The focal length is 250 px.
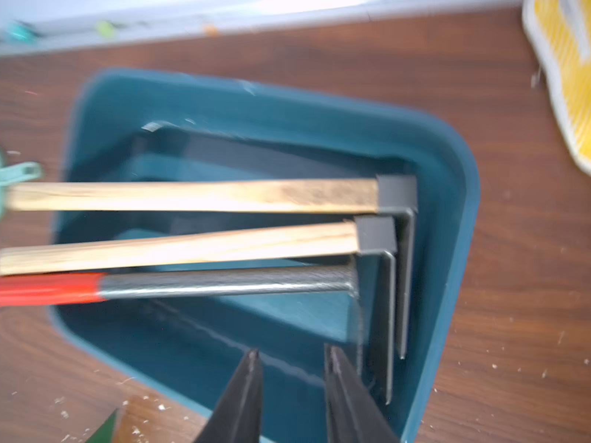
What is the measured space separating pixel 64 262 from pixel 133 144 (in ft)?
0.464

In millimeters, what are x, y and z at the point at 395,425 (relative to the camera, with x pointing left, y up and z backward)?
(-66, -128, -169)

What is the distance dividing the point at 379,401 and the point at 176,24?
429 millimetres

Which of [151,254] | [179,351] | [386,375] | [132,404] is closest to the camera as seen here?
[386,375]

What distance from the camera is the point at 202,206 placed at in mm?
214

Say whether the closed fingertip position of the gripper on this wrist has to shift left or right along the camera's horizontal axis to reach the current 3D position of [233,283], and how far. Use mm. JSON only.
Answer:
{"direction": "left", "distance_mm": 53}

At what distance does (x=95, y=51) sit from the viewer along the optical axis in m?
0.337

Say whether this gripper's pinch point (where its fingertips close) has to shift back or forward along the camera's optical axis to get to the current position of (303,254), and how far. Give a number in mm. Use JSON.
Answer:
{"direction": "forward", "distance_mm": 111}

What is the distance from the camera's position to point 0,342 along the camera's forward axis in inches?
14.36

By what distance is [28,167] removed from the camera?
35.2 cm

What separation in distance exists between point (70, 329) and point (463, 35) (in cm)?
44.5

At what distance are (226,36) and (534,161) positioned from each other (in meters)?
0.327

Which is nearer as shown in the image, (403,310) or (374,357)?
(403,310)

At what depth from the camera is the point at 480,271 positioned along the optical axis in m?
0.219

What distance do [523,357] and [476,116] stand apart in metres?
0.192

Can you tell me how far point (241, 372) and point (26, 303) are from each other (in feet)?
0.852

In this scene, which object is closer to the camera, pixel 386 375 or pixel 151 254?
pixel 386 375

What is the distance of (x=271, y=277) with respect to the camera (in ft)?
0.681

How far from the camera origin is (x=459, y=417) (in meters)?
0.218

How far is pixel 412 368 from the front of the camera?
6.84 inches

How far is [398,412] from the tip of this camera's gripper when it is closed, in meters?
0.126

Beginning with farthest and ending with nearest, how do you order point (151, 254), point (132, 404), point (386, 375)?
1. point (132, 404)
2. point (151, 254)
3. point (386, 375)

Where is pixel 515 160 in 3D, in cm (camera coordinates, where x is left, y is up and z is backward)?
(-18.4, 4.8, -21.6)

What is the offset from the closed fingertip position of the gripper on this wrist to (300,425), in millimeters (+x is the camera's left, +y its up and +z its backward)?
(-2, -100, -102)

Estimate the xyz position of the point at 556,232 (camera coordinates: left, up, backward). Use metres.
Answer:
(-0.209, -0.008, -0.208)

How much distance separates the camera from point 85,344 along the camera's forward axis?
22.3 centimetres
